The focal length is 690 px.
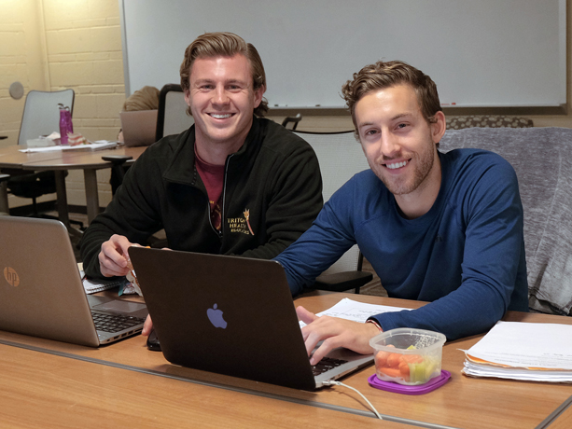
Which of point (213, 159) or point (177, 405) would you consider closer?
point (177, 405)

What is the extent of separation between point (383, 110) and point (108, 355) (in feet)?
2.38

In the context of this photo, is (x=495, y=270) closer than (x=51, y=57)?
Yes

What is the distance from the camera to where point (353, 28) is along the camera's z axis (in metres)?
4.82

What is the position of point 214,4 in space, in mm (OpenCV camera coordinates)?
(-571, -1675, 5491)

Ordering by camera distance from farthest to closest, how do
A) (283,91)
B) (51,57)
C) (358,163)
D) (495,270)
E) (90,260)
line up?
(51,57) > (283,91) > (358,163) > (90,260) > (495,270)

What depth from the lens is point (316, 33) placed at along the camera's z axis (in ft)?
16.4

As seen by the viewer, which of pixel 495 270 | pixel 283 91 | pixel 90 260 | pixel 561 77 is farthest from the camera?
pixel 283 91

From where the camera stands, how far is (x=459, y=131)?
2.16 metres

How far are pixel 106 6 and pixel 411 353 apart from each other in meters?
5.63

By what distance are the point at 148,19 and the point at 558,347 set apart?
528 cm

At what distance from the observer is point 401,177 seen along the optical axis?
1.44m

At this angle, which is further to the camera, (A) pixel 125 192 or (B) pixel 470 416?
(A) pixel 125 192

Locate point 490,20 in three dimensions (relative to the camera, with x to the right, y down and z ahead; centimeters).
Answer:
(129, -122, 431)

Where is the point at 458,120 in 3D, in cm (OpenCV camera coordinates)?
(113, -61, 447)

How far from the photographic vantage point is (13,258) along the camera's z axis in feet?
4.23

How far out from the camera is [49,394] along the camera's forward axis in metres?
1.09

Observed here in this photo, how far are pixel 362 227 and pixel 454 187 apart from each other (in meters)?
0.23

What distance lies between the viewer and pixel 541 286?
1.85 m

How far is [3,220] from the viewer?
1269 mm

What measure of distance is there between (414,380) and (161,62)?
17.0 ft

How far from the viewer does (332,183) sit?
2.24 metres

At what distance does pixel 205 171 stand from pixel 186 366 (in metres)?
0.87
